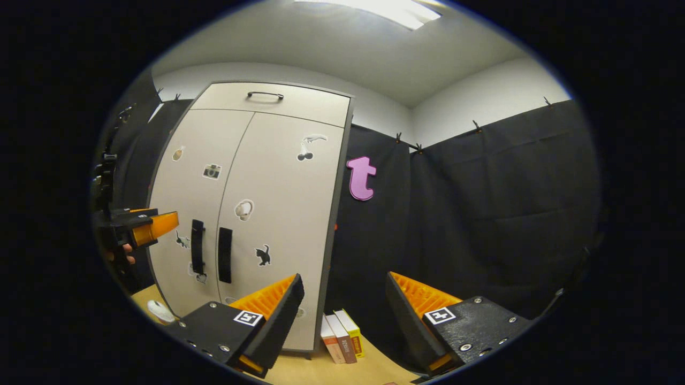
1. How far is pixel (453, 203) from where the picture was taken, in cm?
Estimated at 82.4 cm.
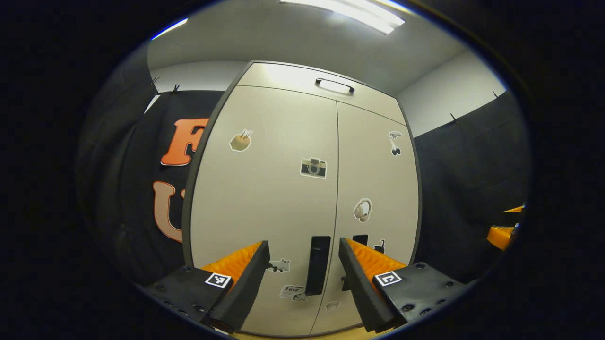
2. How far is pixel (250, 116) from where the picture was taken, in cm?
Estimated at 26.7 cm.
